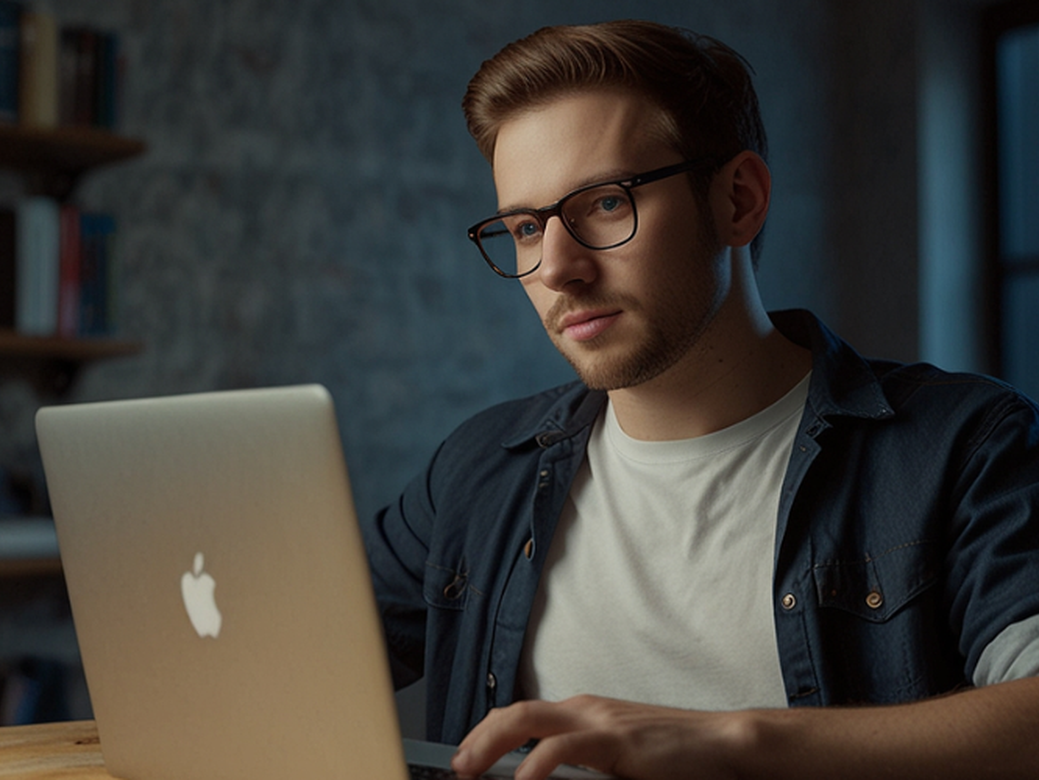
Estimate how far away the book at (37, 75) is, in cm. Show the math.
Endpoints: (39, 8), (39, 128)
True size ≈ 23.7 cm
Size in the image = 128 − 8 = 120 px
Focal length ≈ 1270 px
Depth = focal length × true size ÷ size in the image = 1270 × 23.7 ÷ 120 = 250.8 cm
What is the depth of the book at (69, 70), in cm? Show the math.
Endpoints: (69, 29), (66, 125)
True size ≈ 19.6 cm
Size in the image = √((69 − 66)² + (125 − 29)²) = 96 px
Depth = focal length × true size ÷ size in the image = 1270 × 19.6 ÷ 96 = 259.3 cm
